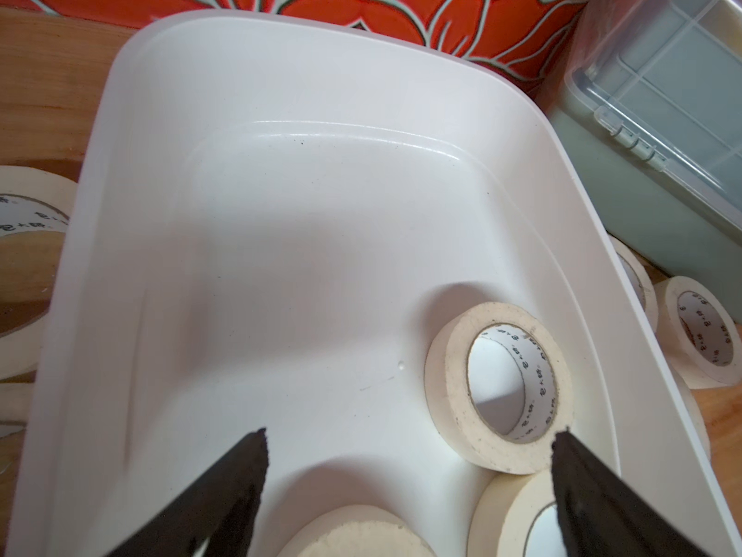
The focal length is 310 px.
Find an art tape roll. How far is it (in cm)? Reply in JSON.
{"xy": [519, 451], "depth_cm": 21.5}
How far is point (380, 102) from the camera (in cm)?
29.4
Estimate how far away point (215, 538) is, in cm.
7.7
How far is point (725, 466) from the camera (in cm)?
32.5
